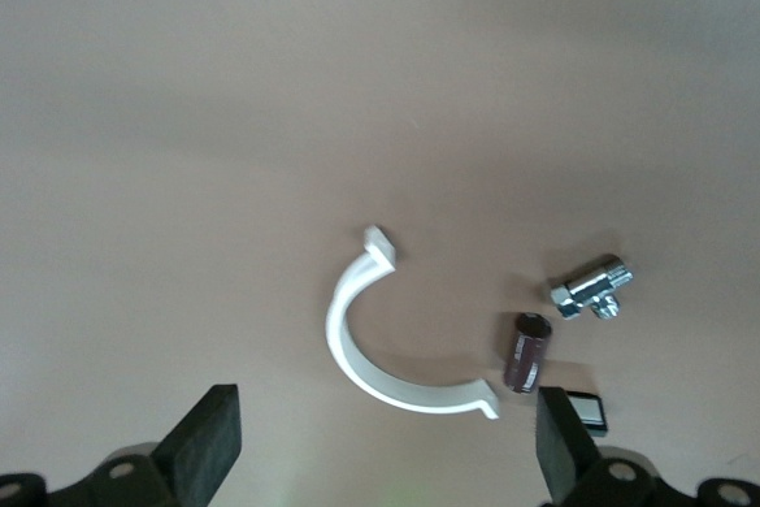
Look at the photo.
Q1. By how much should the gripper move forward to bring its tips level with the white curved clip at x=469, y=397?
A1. The forward offset of the white curved clip at x=469, y=397 from the gripper's fingertips along the approach axis is 25.8 centimetres.

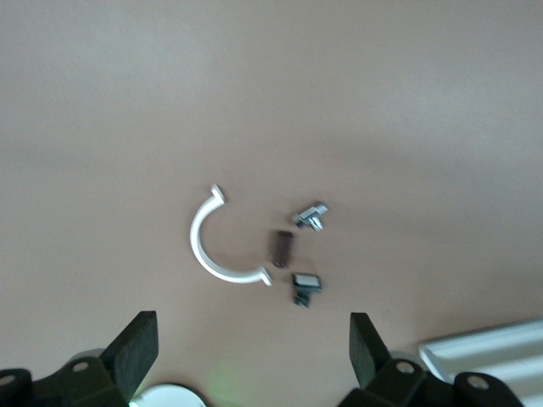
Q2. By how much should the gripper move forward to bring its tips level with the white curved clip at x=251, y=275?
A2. The forward offset of the white curved clip at x=251, y=275 from the gripper's fingertips along the approach axis is 42.0 centimetres.

